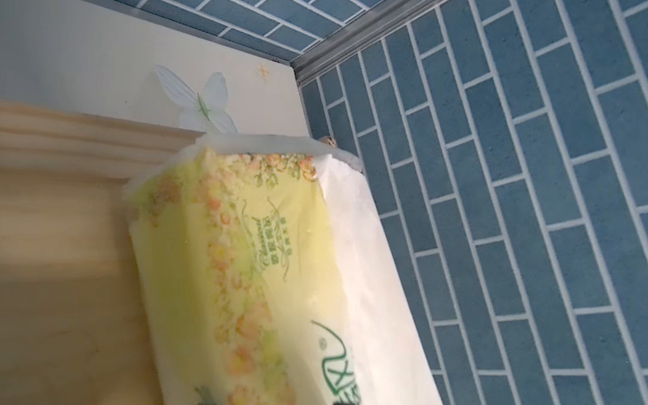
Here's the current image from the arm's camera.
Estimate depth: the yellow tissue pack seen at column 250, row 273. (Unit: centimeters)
Looks like 9.6 cm.

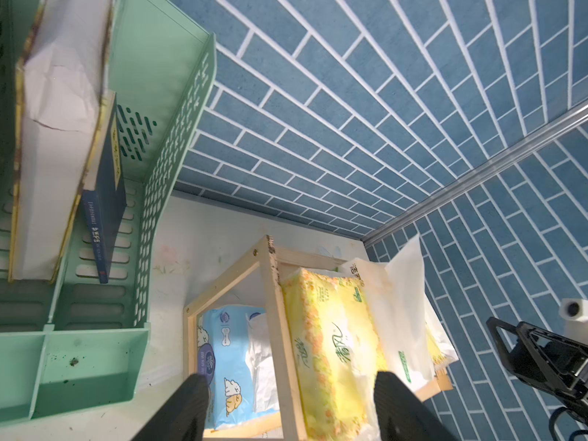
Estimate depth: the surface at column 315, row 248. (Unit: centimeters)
Looks like 69.6 cm.

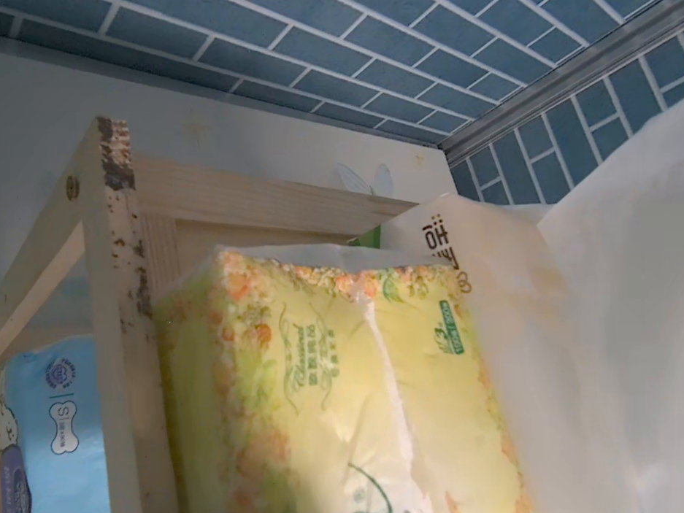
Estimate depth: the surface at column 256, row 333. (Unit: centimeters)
Looks like 9.5 cm.

